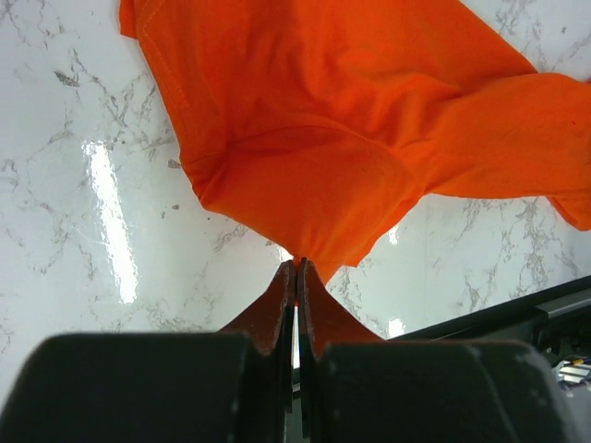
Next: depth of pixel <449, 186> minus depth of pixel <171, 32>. Pixel <449, 186> is 0.110 m farther back.
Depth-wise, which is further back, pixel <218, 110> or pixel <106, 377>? Pixel <218, 110> is the more distant one.
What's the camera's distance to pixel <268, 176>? Depth: 0.276 m.
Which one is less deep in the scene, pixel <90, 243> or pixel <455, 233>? Closer: pixel <90, 243>
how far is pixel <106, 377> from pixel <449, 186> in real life I'd say 0.368 m.
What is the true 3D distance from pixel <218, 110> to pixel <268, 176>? Straight line: 0.062 m.
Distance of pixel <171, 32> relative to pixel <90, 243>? roughly 0.164 m
